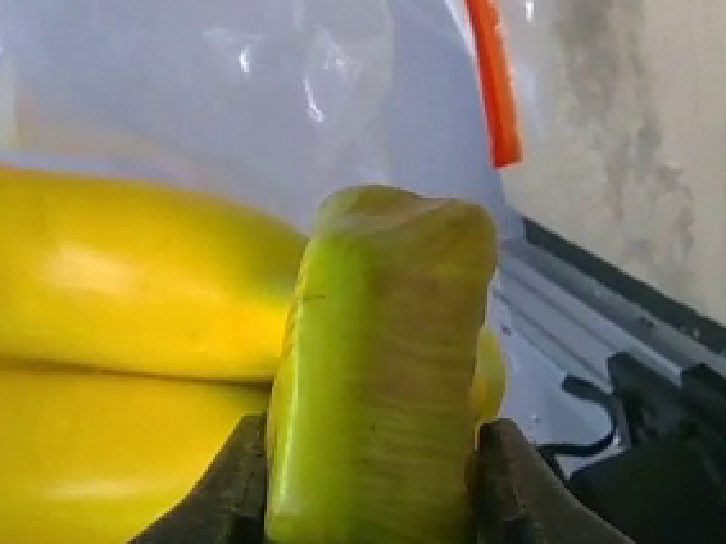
closest between the spot at 627,3 and the spot at 32,370 - The spot at 32,370.
deeper of the spot at 670,301 and the spot at 8,422 - The spot at 670,301.
depth of the spot at 660,88 - 40.3 centimeters.
Distance (the spot at 660,88, the spot at 670,301) - 11.3 centimeters.
